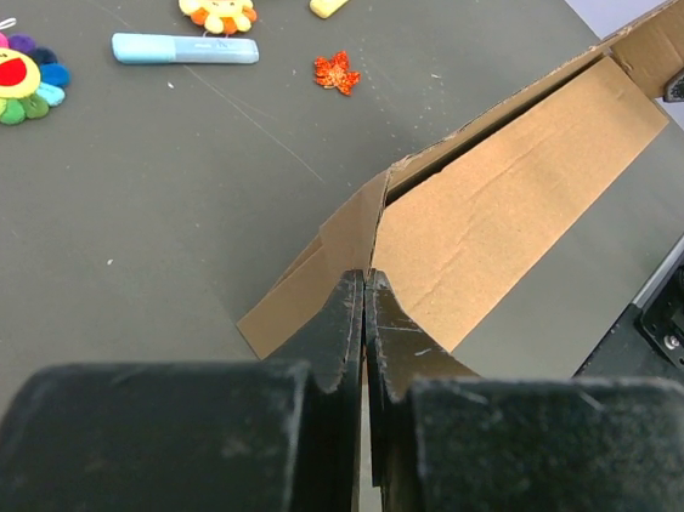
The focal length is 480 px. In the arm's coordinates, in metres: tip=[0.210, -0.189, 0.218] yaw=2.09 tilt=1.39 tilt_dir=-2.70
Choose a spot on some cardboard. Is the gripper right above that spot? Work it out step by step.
Cardboard: pixel (484, 199)
Spot straight below the gripper: (260, 387)
Gap right in the picture ≈ 0.064 m
Gap up in the picture ≈ 0.056 m
Picture right, in the arm's axes = (cos(yaw), sin(yaw)) = (cos(2.09), sin(2.09)) = (-0.496, 0.868)
Picture up, in the arm's axes = (-sin(yaw), cos(yaw)) = (-0.868, -0.496)
Move = gap right × picture right + gap up × picture up = 0.064 × (-0.496, 0.868) + 0.056 × (-0.868, -0.496) = (-0.080, 0.028) m
Target = tip + move = (0.210, -0.189) + (-0.080, 0.028) = (0.130, -0.161) m
Distance to move = √((-0.080)² + 0.028²) = 0.085 m
Lined up (within 0.02 m)? 0.085 ≥ 0.02, so no
